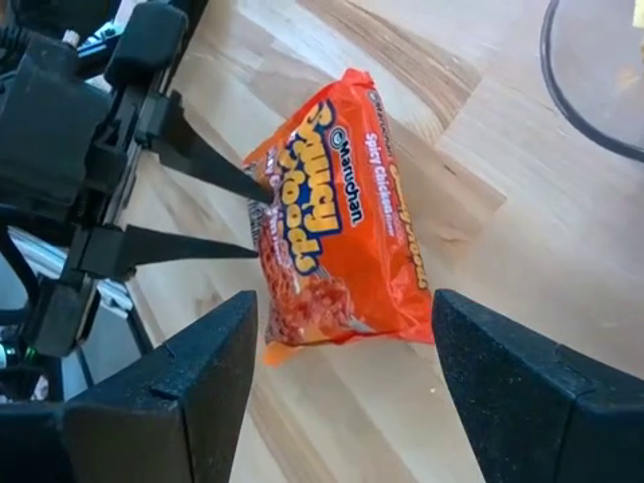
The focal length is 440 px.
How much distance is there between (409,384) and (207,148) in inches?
6.71

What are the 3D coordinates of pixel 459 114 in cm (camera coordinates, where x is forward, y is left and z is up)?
(22.3, -7.0, 6.5)

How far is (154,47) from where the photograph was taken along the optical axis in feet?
0.741

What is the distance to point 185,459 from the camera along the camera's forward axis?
0.062m

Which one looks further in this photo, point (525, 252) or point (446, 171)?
point (446, 171)

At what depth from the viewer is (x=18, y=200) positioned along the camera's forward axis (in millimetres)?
187

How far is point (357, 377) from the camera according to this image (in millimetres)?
246

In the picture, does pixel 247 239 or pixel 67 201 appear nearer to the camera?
pixel 67 201

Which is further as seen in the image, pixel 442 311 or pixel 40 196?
pixel 40 196

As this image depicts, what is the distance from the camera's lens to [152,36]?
226 mm

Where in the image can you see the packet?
(337, 213)

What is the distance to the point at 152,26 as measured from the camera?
0.227 metres

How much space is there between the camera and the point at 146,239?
22.8cm

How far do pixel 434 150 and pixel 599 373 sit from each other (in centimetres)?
18.0

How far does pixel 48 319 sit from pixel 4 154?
8.4 cm

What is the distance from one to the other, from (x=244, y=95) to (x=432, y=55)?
6.33 inches

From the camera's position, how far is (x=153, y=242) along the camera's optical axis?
0.229 m

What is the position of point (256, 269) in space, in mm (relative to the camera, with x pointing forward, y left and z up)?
(310, 46, -20)
